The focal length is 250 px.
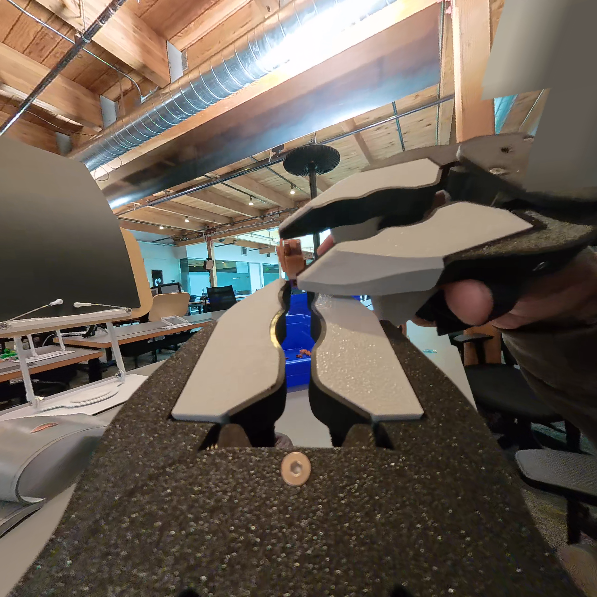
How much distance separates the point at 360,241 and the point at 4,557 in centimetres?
34.7

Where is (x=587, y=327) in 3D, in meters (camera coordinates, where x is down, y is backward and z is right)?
(0.016, -0.135, 0.156)

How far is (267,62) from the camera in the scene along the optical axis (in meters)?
1.787

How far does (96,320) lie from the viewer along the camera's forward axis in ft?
1.731

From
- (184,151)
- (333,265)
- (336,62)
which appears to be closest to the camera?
(333,265)

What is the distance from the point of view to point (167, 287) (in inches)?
109.26

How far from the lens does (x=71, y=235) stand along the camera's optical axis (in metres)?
0.539

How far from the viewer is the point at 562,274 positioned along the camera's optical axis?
0.394ft

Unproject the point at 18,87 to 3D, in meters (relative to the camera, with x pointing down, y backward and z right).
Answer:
(-2.020, -2.395, -2.680)

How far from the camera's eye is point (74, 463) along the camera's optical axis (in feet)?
0.978

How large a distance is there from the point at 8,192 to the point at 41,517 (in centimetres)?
58.1

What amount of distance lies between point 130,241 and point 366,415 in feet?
2.467

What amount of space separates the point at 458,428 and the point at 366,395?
22 millimetres

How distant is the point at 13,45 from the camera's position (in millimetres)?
2363

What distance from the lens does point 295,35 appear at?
5.344 feet

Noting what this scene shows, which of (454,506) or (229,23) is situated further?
(229,23)

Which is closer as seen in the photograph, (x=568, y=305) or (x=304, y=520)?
(x=304, y=520)
